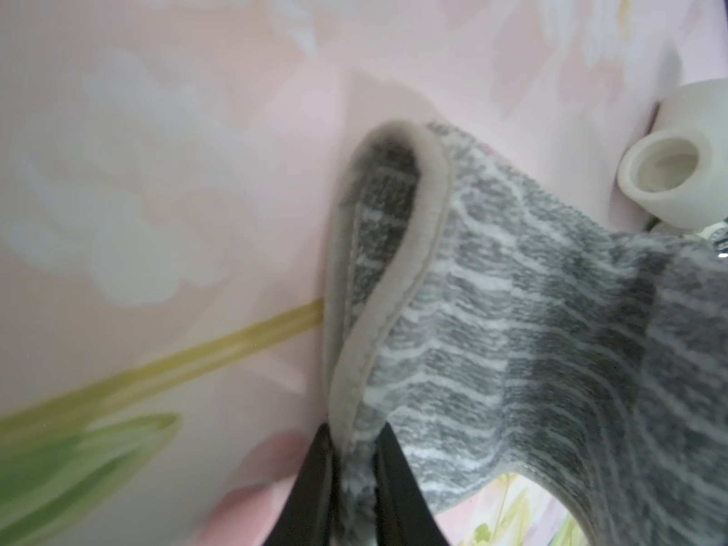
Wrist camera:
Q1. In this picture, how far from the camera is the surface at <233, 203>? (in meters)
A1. It's 0.067 m away.

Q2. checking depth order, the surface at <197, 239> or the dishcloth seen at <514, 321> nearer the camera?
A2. That's the surface at <197, 239>.

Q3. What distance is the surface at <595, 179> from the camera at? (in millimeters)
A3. Its depth is about 153 mm.

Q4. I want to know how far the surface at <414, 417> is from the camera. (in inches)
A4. About 4.0 in.

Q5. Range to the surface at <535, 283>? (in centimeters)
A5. The surface at <535, 283> sits about 11.3 cm away.

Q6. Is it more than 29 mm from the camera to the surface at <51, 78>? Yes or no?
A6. Yes.

